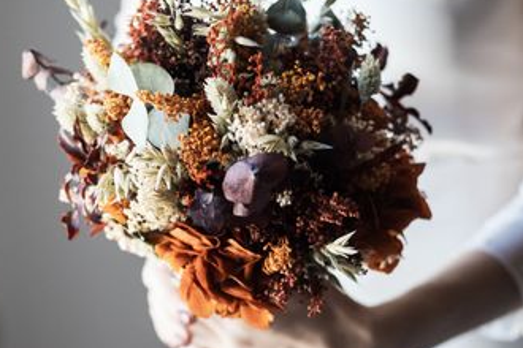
### Depth reading at pixel (484,298)? I need it in millimetres.
1086 mm

### depth of the dark purple flower at pixel (254,182)
I need it in millimetres.
896 mm

### Which of the orange flower at pixel (214,274) or pixel (520,102) is the shorter distance from the camera?
The orange flower at pixel (214,274)

### Straight-line distance, the orange flower at pixel (214,274) to the bouquet at pixel (236,157)? I need it in millimetres.
87 mm

